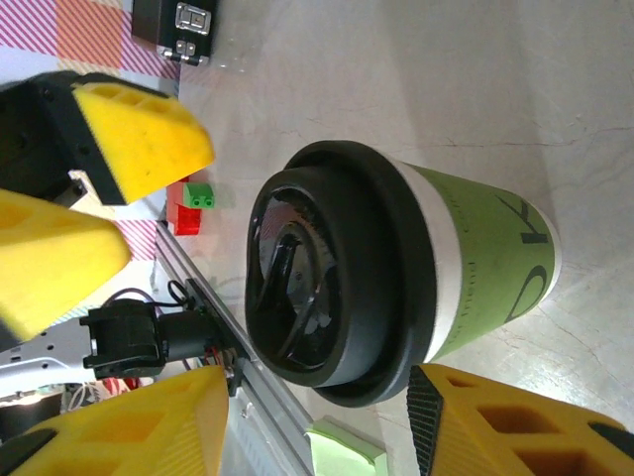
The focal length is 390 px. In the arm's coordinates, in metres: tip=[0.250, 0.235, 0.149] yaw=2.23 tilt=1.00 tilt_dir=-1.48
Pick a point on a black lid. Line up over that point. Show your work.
Black lid: at (342, 278)
Where the gripper would land: (375, 370)
Offset right in the image ≈ -0.002 m
Offset up in the image ≈ 0.025 m
Image right, in the arm's axes = (cos(yaw), sin(yaw)) = (cos(2.23), sin(2.23)) = (-0.612, 0.790)
Image up, in the arm's axes = (-sin(yaw), cos(yaw)) = (-0.790, -0.612)
Move = offset right * image right + offset up * image up = -0.002 * (-0.612, 0.790) + 0.025 * (-0.790, -0.612) = (-0.019, -0.017) m
Goal = tip + move = (0.250, 0.235) + (-0.019, -0.017) = (0.231, 0.218) m
Length of the move = sqrt((-0.019)^2 + (-0.017)^2) = 0.025 m
Lined up before moving (within 0.02 m)? 0.025 >= 0.02, so no
